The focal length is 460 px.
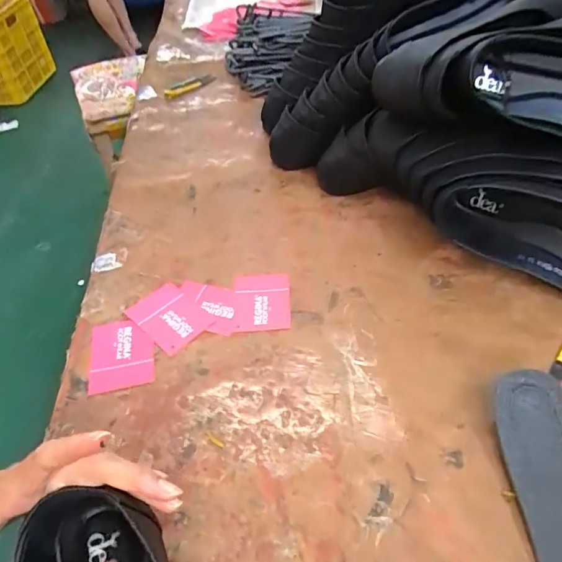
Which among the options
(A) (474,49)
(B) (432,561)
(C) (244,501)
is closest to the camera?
(B) (432,561)

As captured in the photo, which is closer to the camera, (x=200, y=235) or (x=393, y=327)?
(x=393, y=327)

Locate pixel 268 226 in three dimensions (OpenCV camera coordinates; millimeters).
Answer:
(-14, -64, 545)

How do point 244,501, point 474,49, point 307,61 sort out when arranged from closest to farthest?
point 244,501, point 474,49, point 307,61

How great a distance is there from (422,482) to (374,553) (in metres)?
0.059

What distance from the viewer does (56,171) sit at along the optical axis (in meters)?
2.067

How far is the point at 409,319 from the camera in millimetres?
430

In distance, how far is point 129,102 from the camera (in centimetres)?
120.1

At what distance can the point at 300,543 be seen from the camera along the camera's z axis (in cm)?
30.6

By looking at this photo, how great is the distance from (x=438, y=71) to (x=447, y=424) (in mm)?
292

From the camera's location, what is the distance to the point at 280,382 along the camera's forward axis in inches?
15.48

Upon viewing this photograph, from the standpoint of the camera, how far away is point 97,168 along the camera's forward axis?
6.651ft

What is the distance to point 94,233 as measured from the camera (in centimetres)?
178.3

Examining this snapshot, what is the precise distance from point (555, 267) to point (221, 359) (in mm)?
317

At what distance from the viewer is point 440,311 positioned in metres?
0.434

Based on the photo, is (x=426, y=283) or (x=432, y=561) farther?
(x=426, y=283)

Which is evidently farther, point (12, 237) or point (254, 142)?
point (12, 237)

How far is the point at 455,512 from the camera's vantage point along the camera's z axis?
1.029 ft

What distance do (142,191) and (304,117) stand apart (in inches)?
9.06

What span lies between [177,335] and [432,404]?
0.232 m

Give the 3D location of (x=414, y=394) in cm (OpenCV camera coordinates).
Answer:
(10.9, 9.2, 37.9)

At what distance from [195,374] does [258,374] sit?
0.056 m

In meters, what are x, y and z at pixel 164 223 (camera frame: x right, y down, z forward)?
(-0.139, -0.070, 0.557)
